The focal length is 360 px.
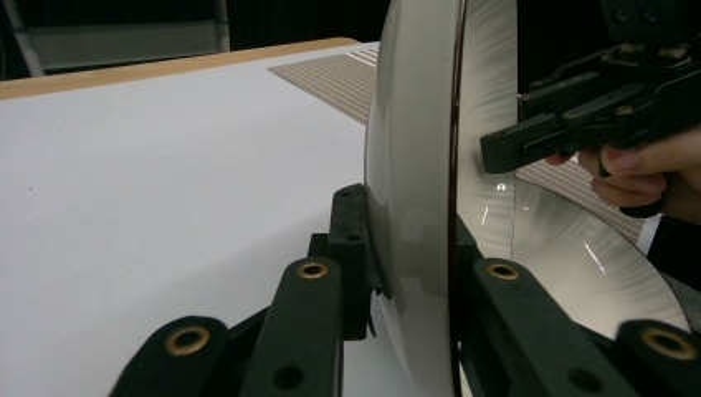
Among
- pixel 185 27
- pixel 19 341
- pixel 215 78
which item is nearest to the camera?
pixel 19 341

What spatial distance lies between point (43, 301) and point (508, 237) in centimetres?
26.2

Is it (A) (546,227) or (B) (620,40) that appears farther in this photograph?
(A) (546,227)

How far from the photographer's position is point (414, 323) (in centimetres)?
7.6

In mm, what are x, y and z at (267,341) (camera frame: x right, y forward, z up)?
(-13, 54, -22)

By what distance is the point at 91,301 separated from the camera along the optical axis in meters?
0.193

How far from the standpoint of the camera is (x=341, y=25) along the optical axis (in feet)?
4.526

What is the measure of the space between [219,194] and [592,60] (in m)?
0.271

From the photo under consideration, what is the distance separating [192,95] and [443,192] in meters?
0.400

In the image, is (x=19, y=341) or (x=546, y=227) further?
(x=546, y=227)

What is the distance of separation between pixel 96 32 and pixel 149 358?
5.620 feet

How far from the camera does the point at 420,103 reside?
69 millimetres

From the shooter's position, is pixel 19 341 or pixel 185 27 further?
pixel 185 27

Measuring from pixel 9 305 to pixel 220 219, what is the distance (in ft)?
0.385

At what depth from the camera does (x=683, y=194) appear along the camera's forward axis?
224 mm

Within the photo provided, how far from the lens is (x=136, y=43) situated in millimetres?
1439

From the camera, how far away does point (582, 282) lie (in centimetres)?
23.8

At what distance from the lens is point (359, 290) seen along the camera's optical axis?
80 millimetres

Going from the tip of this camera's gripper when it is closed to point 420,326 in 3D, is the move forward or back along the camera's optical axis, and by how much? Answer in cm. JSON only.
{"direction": "back", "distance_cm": 3.8}

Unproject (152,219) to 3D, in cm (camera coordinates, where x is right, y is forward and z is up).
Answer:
(-13.7, 24.7, -1.4)

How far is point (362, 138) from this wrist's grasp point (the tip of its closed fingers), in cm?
27.5

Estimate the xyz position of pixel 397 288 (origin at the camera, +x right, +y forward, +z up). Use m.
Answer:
(0.010, 0.075, -0.019)

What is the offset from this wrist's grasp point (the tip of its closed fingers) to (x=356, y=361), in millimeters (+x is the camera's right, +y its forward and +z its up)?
(-7, 76, -78)

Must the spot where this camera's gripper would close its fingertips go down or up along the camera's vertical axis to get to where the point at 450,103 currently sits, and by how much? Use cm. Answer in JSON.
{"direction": "up", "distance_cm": 2.5}

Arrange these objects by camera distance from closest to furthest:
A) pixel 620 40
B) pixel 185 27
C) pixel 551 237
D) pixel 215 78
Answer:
pixel 620 40 < pixel 551 237 < pixel 215 78 < pixel 185 27

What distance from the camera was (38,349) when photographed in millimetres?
171

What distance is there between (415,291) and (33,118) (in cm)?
39.9
